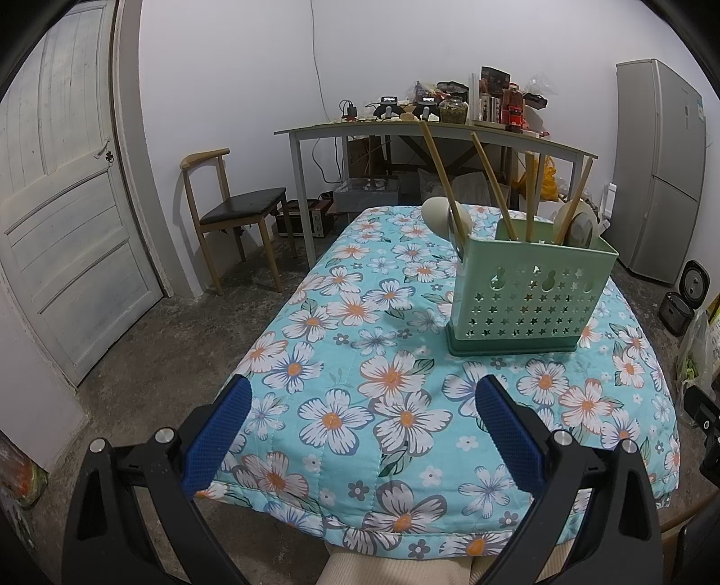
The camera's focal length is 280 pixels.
Camera distance of the wooden chair at (234,212)?
Options: 68.9 centimetres | 233.3 centimetres | 103.4 centimetres | 155.3 centimetres
Answer: 103.4 centimetres
From where this photo was taken, how far away is the floral tablecloth at (383,360)?
Options: 17.5 centimetres | 28.6 centimetres
Answer: 28.6 centimetres
what is distance of the spot at (250,253) to the camera
Options: 160.4 centimetres | 95.3 centimetres
Answer: 160.4 centimetres
What's the camera's distance to the cluttered grey table at (390,130)?
Options: 81.1 centimetres | 52.9 centimetres
Answer: 81.1 centimetres
How much is the distance from the cluttered grey table at (390,130) to the wooden chair at (234,212)?
Options: 70.1 centimetres | 124.2 centimetres | 220.2 centimetres
Answer: 70.1 centimetres
From the camera's viewpoint, is the green perforated utensil holder at (531,299) closer in than the spot at (195,176)?
Options: Yes | No
Answer: Yes
Give an estimate of the distance between the floral tablecloth at (383,360) and the green perforated utensil holder at (531,299).
Options: 16.6 centimetres | 34.3 centimetres | 70.6 centimetres
Answer: 16.6 centimetres
The spot at (279,164) or the spot at (212,302), which one's closer?
Options: the spot at (212,302) | the spot at (279,164)
Answer: the spot at (212,302)
